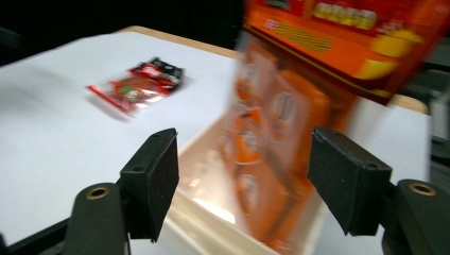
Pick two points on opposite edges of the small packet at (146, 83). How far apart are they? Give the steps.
True size: about 14.5 cm
Edge pixels: (106, 100), (181, 69)
Size in the image = sqrt((181 - 106)^2 + (100 - 69)^2) = 81 px
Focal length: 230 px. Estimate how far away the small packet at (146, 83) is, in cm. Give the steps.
Depth = focal length * true size / size in the image = 230 * 14.5 / 81 = 41.2 cm
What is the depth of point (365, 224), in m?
0.071
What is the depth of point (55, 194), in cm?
26.7
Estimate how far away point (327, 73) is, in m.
0.133
